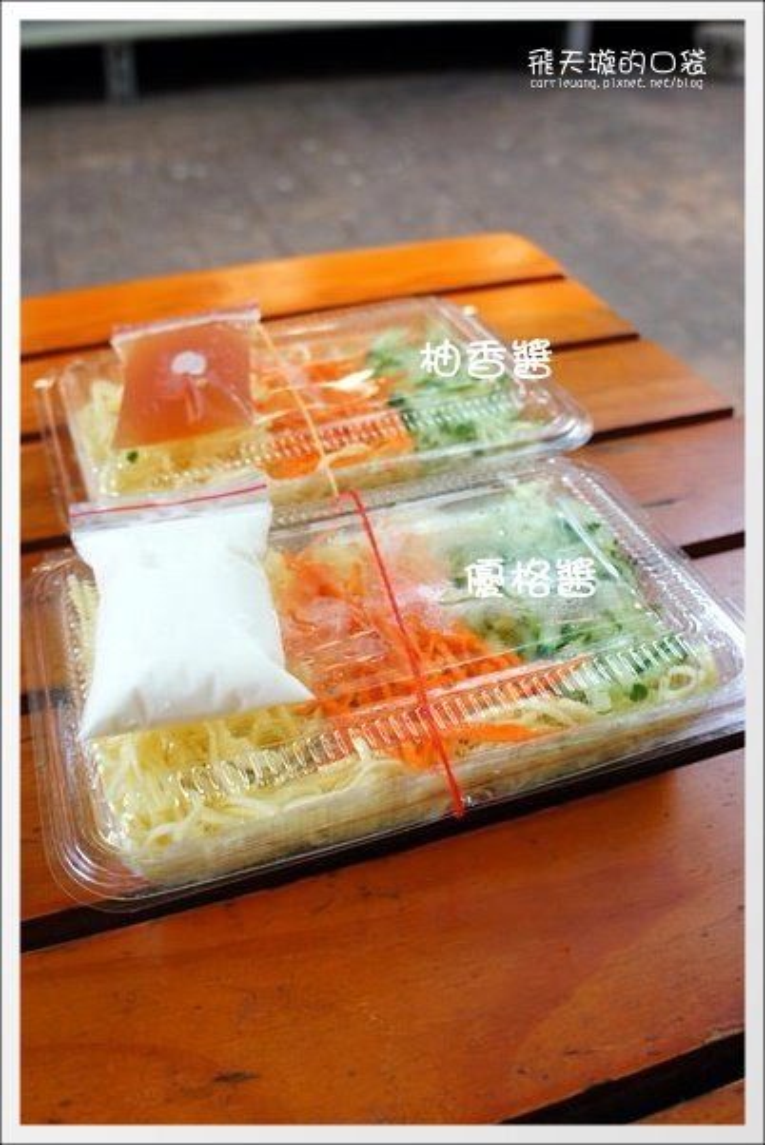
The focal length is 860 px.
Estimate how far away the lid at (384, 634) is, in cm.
27.0
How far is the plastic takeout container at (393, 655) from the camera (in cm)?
27.0
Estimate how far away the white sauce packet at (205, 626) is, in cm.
24.6
